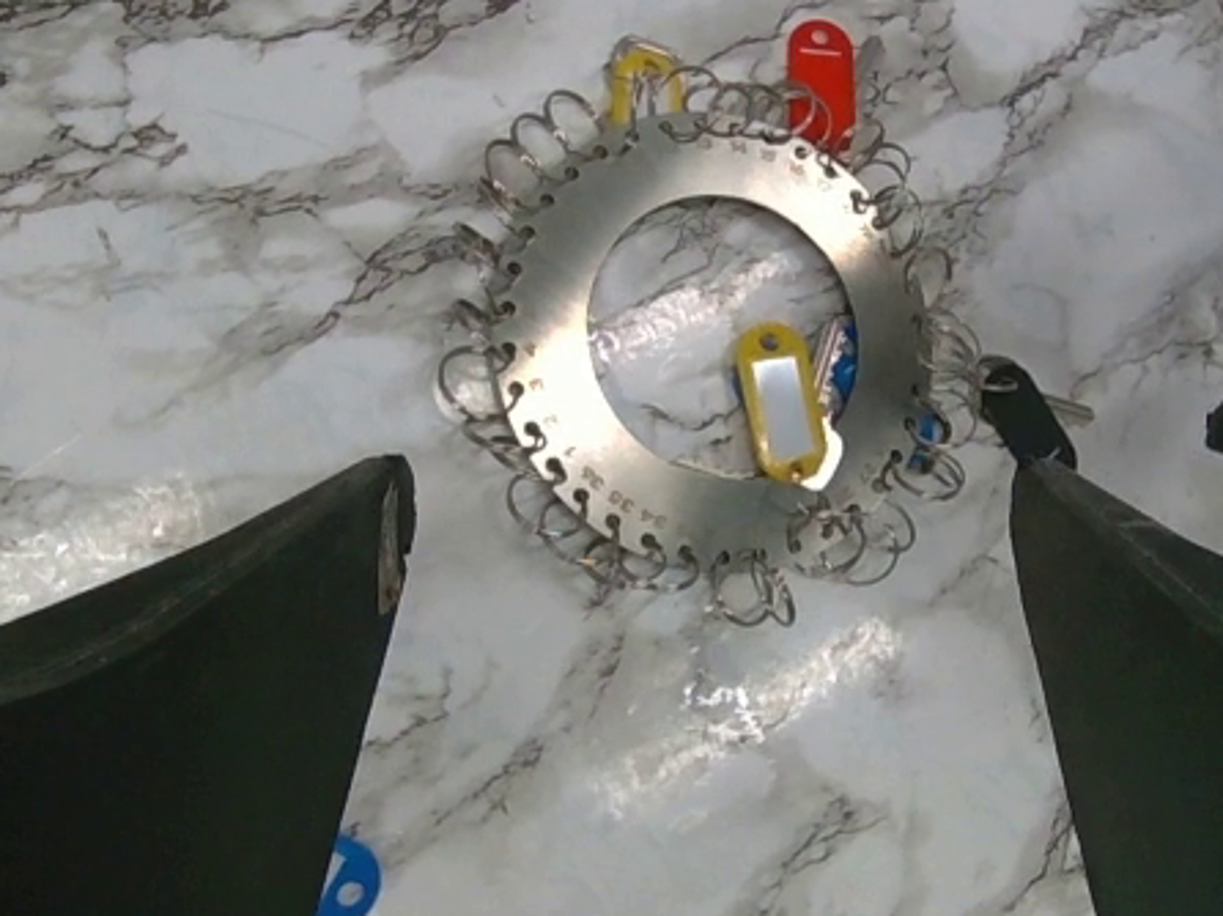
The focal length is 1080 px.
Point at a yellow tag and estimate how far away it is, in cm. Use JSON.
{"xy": [785, 418], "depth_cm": 32.0}
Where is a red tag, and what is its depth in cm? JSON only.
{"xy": [821, 56], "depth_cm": 35.8}
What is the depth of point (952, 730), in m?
0.33
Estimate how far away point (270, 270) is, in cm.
27.7
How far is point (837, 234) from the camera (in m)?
0.34
